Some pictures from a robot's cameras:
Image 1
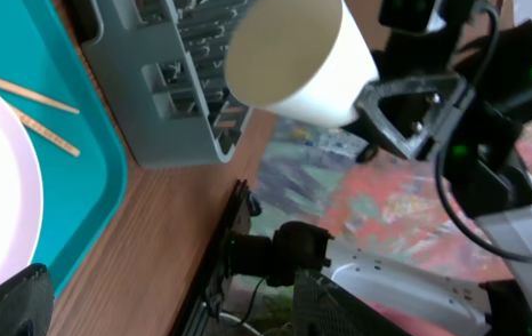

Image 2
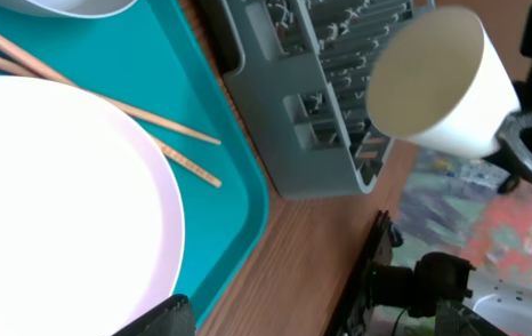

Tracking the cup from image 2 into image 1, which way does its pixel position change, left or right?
Left.

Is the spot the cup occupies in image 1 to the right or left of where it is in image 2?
Left.

